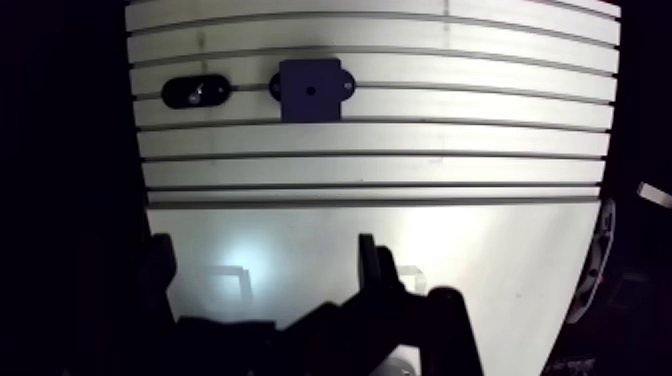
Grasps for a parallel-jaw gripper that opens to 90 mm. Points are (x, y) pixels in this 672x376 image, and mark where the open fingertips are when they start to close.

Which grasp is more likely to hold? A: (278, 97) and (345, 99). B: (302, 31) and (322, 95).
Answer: A

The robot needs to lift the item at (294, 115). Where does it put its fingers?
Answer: [[277, 88], [346, 87]]

